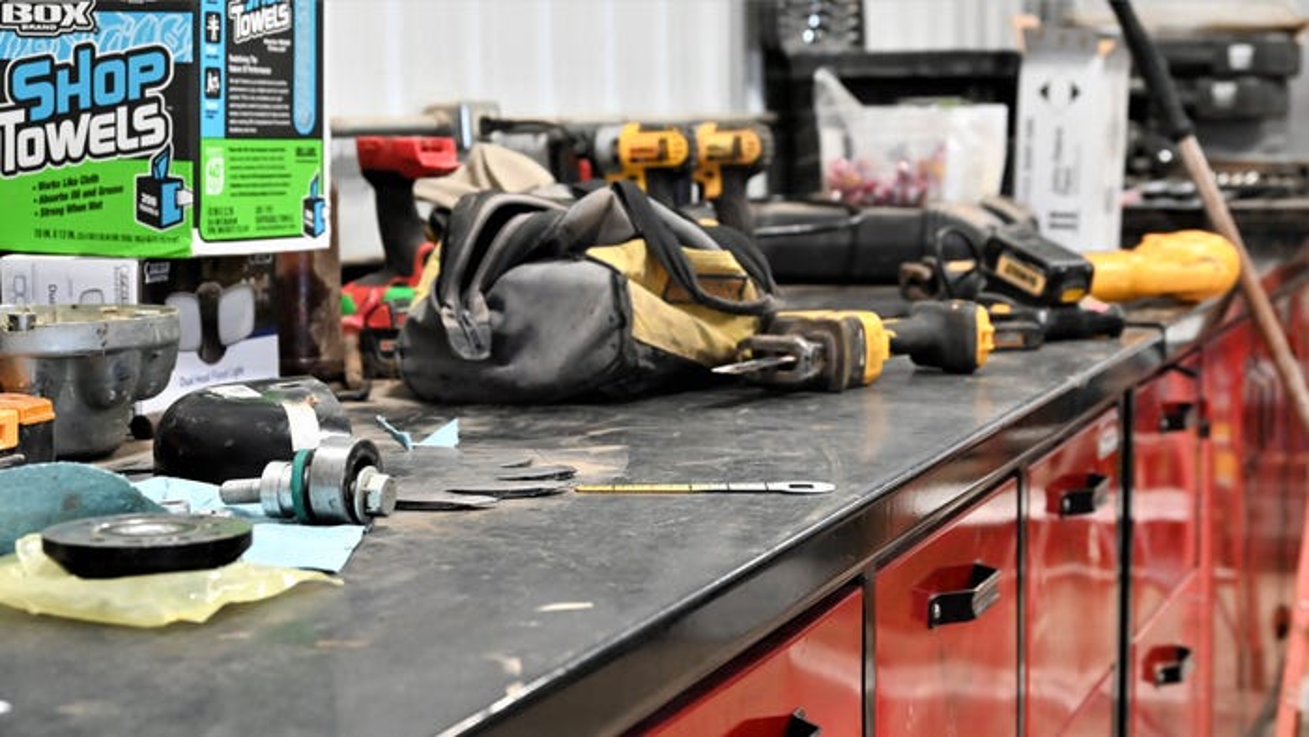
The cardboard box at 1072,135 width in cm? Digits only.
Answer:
13
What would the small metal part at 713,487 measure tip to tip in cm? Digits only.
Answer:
17
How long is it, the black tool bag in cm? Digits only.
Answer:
29
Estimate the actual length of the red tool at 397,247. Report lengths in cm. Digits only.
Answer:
23
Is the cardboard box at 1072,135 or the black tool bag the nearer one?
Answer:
black tool bag
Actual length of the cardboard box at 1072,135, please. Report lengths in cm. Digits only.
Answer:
26
